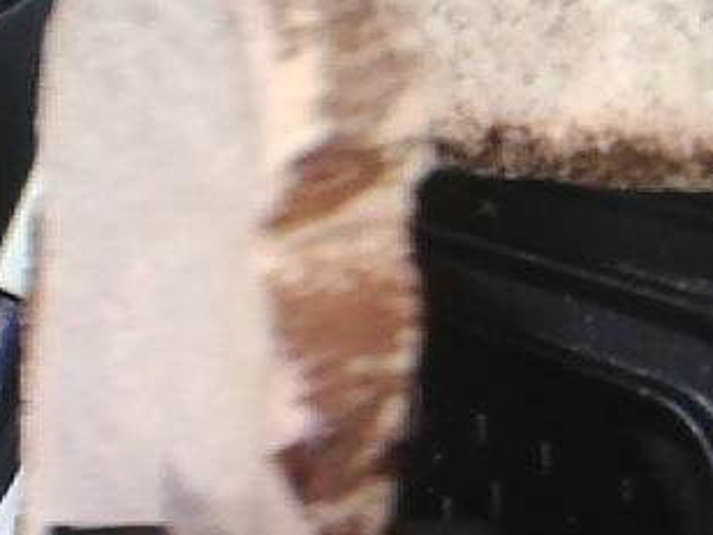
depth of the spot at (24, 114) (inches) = 8.9
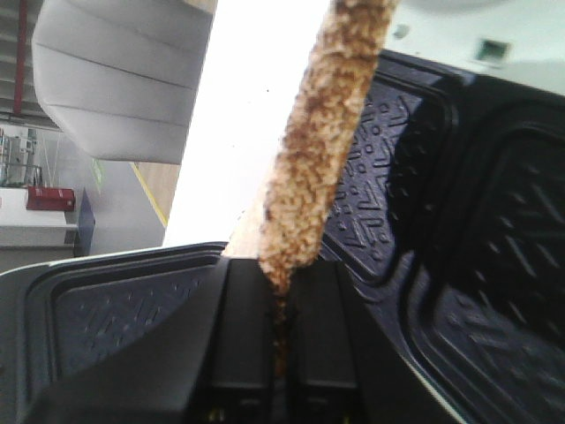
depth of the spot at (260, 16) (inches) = 19.5
